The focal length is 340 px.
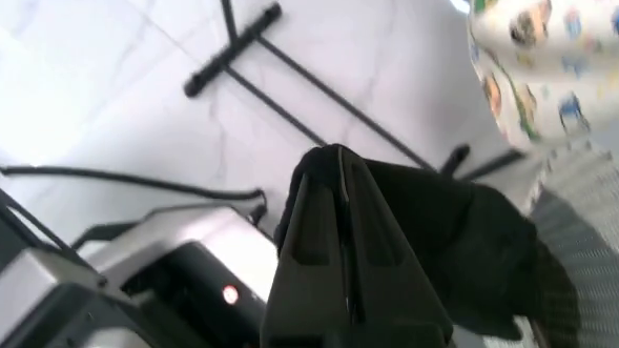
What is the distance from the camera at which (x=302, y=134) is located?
966 mm

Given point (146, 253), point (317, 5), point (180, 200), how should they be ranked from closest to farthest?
point (146, 253) < point (180, 200) < point (317, 5)

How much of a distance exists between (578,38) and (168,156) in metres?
0.88

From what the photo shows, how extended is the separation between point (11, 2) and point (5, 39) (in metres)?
0.13

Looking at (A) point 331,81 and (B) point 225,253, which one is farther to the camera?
(A) point 331,81

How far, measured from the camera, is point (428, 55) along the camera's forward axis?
3.501 ft

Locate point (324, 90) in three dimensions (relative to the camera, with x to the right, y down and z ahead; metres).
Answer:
(0.042, -0.244, 1.008)

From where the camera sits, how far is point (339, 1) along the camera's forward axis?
1.09 metres

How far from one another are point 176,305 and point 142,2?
0.91 meters

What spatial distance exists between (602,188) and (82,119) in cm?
120.4

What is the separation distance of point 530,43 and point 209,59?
2.823 feet

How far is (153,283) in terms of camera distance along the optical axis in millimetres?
635

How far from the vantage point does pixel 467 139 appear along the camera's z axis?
1008mm

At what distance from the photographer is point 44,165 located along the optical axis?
91.0 cm

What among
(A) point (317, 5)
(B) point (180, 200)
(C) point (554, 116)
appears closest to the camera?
(C) point (554, 116)

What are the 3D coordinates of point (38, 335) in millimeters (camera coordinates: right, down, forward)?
(-289, 173, 359)

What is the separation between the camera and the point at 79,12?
40.03 inches

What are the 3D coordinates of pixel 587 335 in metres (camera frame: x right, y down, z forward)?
(0.575, 0.335, 0.715)

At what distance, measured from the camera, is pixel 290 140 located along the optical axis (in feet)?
3.15

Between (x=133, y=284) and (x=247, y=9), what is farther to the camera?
(x=247, y=9)

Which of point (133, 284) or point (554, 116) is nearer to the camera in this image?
point (554, 116)

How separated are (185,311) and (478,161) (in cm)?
85.1

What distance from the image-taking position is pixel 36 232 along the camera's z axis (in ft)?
1.27
